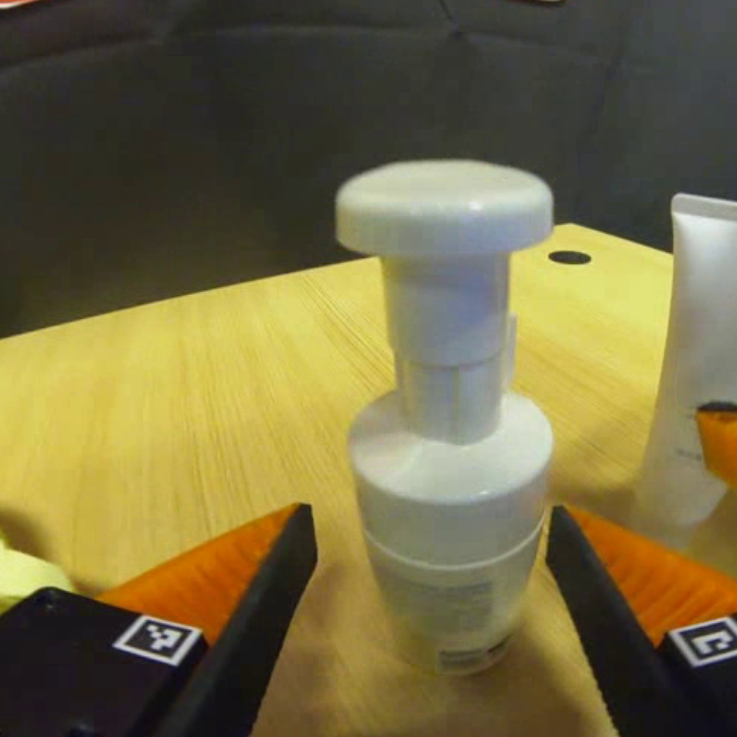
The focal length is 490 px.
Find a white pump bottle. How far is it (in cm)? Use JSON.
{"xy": [450, 420], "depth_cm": 9.5}
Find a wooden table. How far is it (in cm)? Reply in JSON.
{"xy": [146, 403], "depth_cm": 31.8}
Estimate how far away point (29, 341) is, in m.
0.41
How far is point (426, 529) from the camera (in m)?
0.10
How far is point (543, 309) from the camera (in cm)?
46.3
